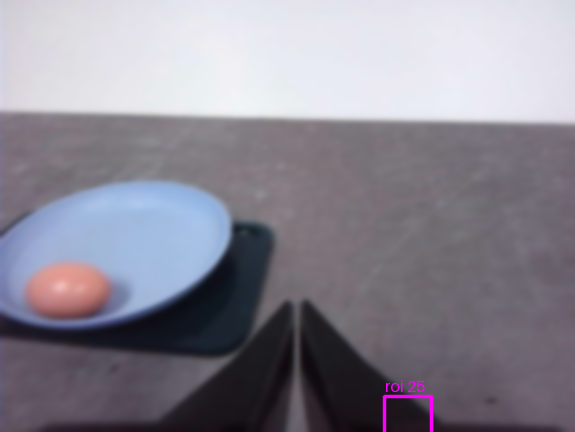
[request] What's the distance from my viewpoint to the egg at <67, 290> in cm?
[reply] 29.0 cm
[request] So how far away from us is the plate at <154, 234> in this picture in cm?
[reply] 40.1 cm
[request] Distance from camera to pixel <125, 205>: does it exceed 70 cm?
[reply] no
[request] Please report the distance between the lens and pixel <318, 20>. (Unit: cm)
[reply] 64.7 cm
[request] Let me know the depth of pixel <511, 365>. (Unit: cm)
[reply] 28.7 cm
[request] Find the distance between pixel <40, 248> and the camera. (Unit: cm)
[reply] 37.5 cm
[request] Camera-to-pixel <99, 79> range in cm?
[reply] 71.0 cm
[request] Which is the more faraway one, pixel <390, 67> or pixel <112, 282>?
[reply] pixel <390, 67>
